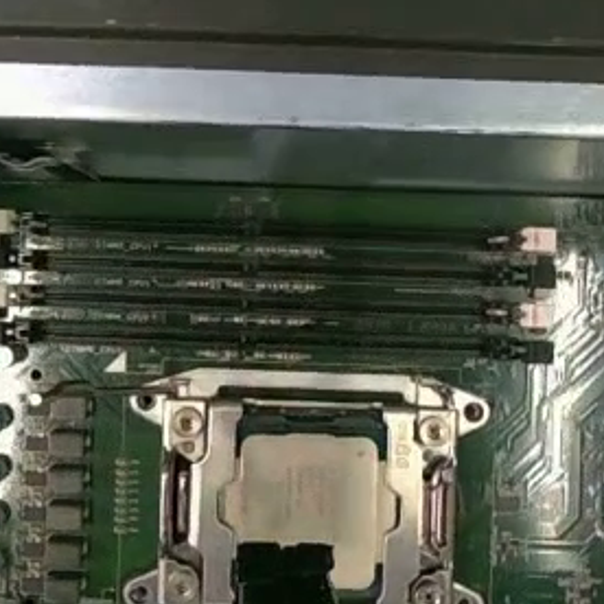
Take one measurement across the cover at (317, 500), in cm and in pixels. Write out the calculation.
True span ≈ 8.4 cm
Opposite edges: (157, 495), (457, 505)
Span in the image = sqrt((457 - 157)^2 + (505 - 495)^2) = 300 px
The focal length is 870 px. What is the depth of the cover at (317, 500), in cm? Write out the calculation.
Depth = focal length * true span / span in the image = 870 * 8.4 / 300 = 24.4 cm
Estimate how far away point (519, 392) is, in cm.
25.0
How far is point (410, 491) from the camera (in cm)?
24.2
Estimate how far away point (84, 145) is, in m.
0.218
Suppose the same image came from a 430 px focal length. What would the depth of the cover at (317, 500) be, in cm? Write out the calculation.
Depth = focal length * true span / span in the image = 430 * 8.4 / 300 = 12.0 cm
